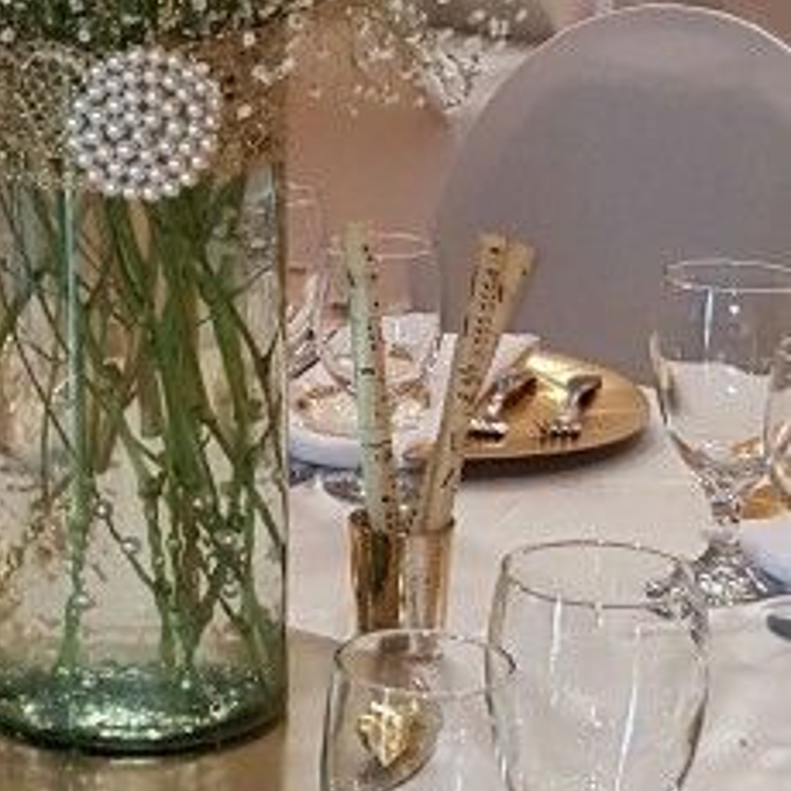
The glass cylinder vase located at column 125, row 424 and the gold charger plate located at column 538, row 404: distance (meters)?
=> About 0.472 meters, straight-line.
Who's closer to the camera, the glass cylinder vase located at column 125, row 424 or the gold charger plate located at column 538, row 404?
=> The glass cylinder vase sits closer.
